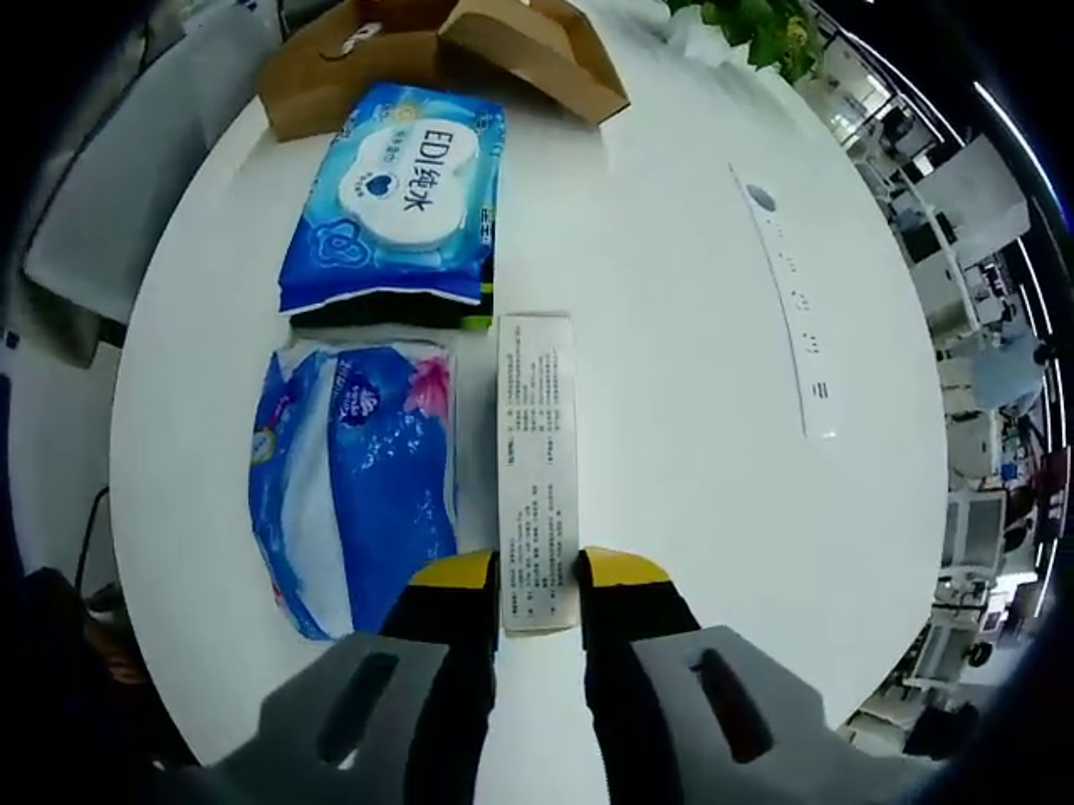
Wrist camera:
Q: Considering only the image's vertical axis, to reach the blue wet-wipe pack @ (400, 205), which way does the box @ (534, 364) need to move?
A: up
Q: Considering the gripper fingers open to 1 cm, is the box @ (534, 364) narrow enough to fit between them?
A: no
